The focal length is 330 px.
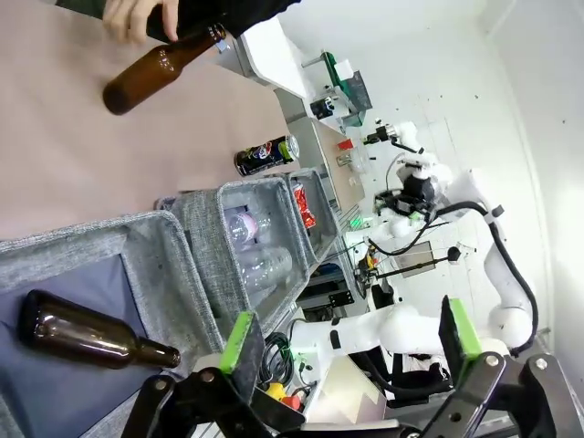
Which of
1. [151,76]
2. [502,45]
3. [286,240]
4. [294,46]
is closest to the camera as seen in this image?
[151,76]

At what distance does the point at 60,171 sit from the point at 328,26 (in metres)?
2.937

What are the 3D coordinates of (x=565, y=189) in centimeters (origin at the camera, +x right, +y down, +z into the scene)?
(253.8, -32.2, 232.0)

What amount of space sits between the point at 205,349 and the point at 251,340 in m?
0.289

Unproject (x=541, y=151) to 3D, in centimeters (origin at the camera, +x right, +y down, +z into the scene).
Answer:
(242.0, -70.9, 251.8)

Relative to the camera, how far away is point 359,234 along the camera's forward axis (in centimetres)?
206.4

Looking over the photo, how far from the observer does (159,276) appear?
384 millimetres

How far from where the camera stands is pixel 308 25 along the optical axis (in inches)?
100.16

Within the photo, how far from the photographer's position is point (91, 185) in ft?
1.138

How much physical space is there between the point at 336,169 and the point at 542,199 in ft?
7.833

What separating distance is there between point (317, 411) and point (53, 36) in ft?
3.454

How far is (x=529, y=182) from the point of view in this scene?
107.53 inches

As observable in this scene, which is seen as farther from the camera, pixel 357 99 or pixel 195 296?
pixel 357 99

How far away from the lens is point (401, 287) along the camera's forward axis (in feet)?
10.729

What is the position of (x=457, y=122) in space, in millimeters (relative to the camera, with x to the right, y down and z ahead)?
(1632, -1001, 2892)

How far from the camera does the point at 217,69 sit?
730mm

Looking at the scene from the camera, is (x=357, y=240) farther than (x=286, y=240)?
Yes

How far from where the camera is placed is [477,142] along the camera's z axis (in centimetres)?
286.1

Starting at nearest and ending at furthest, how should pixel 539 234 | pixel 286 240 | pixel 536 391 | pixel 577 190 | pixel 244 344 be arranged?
1. pixel 536 391
2. pixel 244 344
3. pixel 286 240
4. pixel 577 190
5. pixel 539 234

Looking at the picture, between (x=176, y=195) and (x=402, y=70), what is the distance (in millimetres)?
3145

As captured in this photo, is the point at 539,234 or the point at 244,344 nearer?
the point at 244,344

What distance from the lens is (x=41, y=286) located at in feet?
0.820

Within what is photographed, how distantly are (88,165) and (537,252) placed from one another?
379.1 cm
